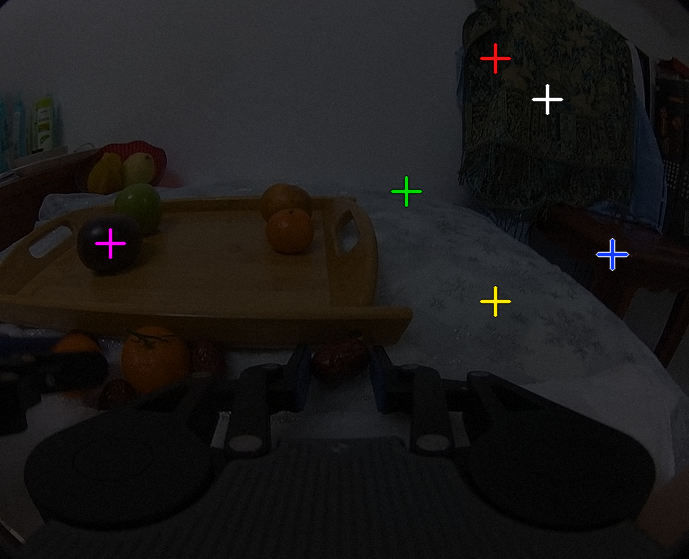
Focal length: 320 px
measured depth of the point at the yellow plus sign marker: 25.0 cm
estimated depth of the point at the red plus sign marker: 58.1 cm
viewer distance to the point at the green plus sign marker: 77.4 cm
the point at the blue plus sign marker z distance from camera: 40.9 cm
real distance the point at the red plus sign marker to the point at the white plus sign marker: 16.3 cm
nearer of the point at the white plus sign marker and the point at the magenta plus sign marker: the point at the magenta plus sign marker
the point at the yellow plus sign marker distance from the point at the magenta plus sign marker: 32.7 cm
